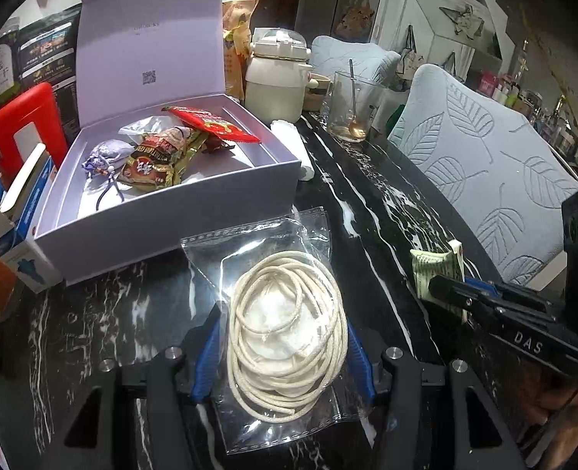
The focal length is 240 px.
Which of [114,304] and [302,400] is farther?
[114,304]

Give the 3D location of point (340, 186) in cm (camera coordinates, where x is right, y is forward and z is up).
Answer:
(6.0, 27.1, 5.8)

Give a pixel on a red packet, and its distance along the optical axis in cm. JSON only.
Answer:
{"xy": [212, 125], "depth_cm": 21.0}

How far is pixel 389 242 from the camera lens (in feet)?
0.726

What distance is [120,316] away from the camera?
13.0 centimetres

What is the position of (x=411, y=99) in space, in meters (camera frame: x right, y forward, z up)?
(0.256, 0.387, 0.285)

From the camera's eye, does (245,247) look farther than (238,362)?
Yes

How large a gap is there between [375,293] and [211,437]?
159 mm

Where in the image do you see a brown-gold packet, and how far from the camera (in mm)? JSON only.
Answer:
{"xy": [159, 161], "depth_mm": 192}

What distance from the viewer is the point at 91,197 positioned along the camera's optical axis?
7.69 inches

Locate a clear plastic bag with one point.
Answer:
(258, 251)

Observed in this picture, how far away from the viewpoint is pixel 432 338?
0.511 feet

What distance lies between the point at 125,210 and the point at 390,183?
305 millimetres

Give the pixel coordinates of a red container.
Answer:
(19, 127)

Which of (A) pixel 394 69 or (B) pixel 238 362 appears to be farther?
(A) pixel 394 69

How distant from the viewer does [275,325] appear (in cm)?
10.1

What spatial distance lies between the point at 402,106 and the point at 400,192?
1.952 metres

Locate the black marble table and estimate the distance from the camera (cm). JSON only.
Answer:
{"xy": [363, 199], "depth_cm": 26.0}

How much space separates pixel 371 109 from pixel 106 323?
1.367ft

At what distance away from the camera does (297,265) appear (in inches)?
4.60

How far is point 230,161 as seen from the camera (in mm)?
266

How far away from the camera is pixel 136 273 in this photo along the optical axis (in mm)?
156

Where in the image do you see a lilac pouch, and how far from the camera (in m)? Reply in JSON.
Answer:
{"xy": [107, 157], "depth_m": 0.208}
